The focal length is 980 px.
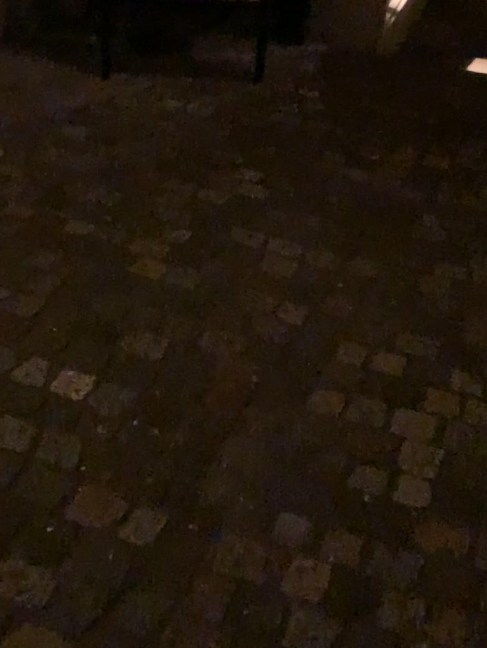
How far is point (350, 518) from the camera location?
1808 millimetres

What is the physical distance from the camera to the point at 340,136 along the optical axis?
132 inches

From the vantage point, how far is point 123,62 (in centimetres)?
370

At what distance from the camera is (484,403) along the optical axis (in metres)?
2.13

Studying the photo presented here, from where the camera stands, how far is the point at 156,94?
3458 millimetres

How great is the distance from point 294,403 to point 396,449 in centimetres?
24

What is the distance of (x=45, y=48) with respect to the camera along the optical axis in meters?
3.70

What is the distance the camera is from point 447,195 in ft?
9.94

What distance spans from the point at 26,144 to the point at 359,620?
6.19 feet

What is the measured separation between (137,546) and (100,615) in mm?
157

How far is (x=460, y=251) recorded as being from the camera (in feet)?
8.90

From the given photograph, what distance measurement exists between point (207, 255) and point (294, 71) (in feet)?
5.22

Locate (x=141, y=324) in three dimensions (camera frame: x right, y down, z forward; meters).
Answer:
(-0.23, 0.00, 2.25)

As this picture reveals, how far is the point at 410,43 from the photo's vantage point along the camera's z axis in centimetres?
438

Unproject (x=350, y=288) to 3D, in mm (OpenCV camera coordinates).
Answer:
(270, -92, 2488)

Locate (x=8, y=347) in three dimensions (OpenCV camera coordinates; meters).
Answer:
(-0.50, 0.05, 2.11)
